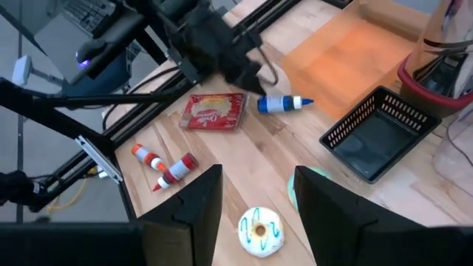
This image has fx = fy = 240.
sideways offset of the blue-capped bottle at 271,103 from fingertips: Right by 0.064 meters
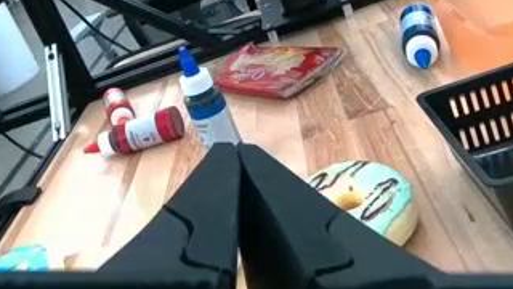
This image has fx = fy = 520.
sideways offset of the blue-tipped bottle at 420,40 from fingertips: Right by 0.209 meters
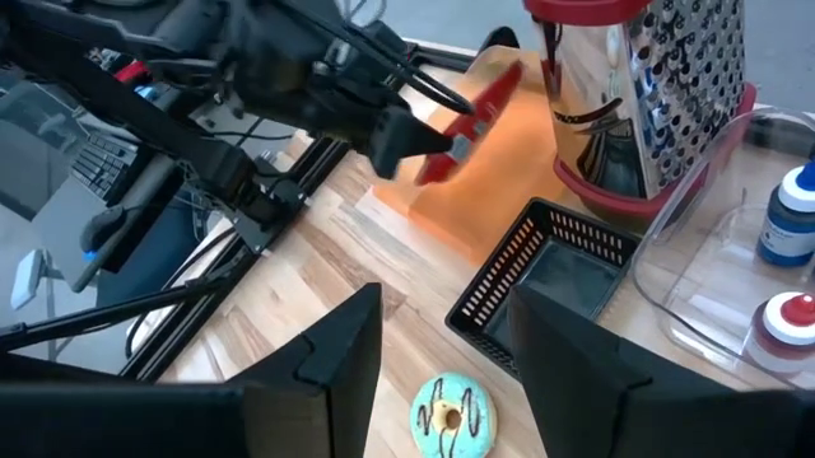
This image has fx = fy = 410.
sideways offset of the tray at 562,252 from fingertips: Right by 0.148 meters
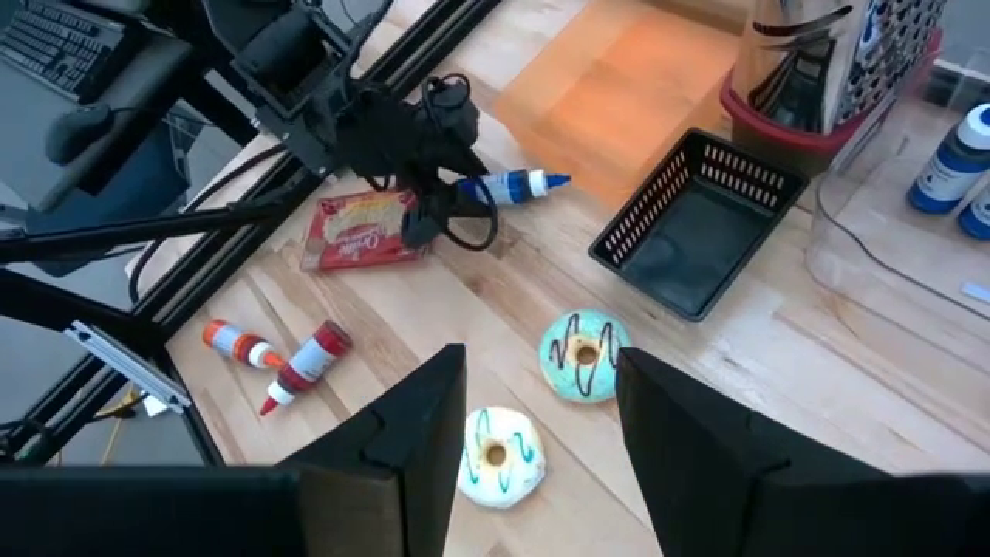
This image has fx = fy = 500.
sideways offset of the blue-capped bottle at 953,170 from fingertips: Right by 0.321 meters
